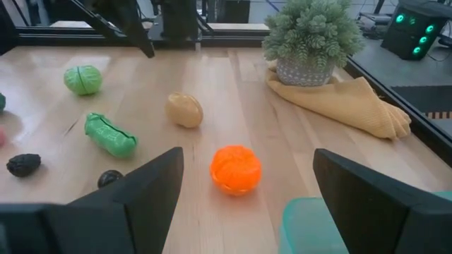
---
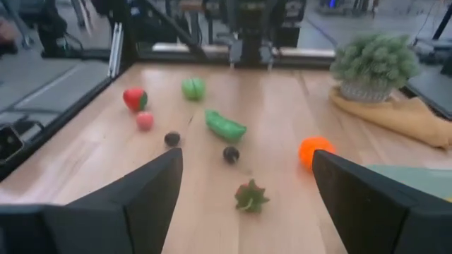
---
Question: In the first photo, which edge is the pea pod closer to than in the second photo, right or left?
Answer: Left

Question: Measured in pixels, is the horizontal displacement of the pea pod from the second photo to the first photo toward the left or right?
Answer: Left

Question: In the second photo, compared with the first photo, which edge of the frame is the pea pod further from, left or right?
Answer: Left

